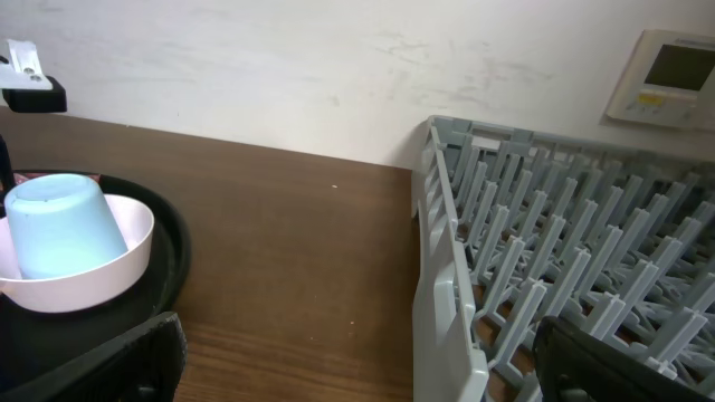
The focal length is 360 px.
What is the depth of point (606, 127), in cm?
55.6
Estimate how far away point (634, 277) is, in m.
0.292
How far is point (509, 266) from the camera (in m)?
0.306
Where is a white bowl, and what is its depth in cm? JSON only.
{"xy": [73, 292], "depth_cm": 26.2}
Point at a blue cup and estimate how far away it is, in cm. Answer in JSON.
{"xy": [68, 240], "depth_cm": 25.9}
